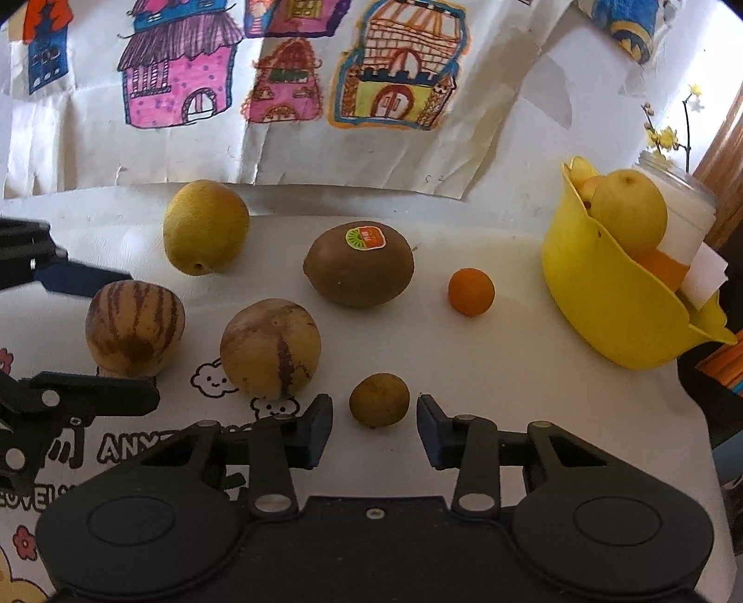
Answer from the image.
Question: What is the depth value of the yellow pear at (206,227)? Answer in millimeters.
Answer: Roughly 167 mm.

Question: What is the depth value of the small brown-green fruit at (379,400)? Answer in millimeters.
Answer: Roughly 158 mm.

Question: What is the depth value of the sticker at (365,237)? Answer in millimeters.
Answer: Roughly 184 mm.

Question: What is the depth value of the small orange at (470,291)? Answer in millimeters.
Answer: Roughly 226 mm.

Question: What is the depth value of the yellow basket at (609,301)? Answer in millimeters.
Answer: Roughly 203 mm.

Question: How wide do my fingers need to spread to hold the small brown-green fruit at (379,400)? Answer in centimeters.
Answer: Roughly 2.9 cm.

